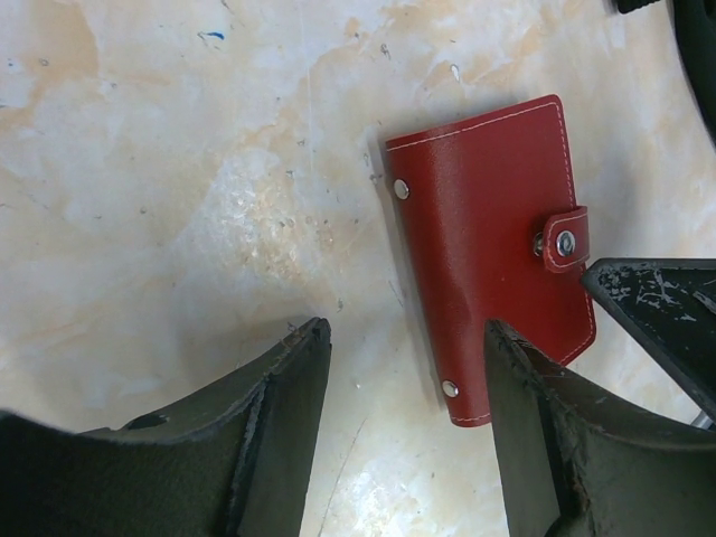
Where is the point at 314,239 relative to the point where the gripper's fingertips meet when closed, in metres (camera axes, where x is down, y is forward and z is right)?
(-0.028, 0.004, -0.027)

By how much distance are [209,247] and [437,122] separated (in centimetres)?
9.0

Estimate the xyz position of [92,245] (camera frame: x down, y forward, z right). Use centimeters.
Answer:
(-0.6, 12.4, -6.5)

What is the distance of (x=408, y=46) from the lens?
0.162 meters

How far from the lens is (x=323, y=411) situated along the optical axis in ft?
0.526

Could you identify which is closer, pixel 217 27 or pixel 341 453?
pixel 217 27

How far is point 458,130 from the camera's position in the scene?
0.503 feet

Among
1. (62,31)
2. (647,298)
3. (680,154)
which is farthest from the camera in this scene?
(680,154)

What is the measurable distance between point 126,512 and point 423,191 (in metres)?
0.121

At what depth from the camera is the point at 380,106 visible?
15.9 cm

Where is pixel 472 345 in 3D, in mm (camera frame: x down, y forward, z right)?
(27, 167, 40)

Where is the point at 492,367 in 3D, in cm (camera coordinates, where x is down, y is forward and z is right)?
(2.7, 13.0, 3.7)

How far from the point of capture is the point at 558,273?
0.600 ft

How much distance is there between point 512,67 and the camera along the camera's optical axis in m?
0.186

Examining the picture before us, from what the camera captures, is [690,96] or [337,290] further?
[690,96]

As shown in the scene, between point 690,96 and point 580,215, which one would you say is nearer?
point 580,215

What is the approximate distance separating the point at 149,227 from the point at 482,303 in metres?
0.106

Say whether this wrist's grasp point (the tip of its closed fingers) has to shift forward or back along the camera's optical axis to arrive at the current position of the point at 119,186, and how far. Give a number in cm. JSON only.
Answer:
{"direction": "back", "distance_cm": 2.3}

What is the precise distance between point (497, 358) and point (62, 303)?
4.29 inches

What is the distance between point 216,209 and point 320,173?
3.3cm

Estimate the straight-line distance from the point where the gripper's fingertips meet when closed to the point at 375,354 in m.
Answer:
0.023

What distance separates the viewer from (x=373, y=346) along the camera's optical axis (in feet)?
0.548

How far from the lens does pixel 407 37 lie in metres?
0.161

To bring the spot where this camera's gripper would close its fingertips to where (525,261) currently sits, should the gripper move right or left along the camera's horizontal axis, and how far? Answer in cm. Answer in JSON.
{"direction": "right", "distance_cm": 4.8}

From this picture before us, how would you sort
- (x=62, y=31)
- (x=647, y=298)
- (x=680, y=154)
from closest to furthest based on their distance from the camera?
(x=62, y=31)
(x=647, y=298)
(x=680, y=154)

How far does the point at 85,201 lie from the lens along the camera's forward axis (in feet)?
0.401

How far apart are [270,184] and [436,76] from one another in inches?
2.87
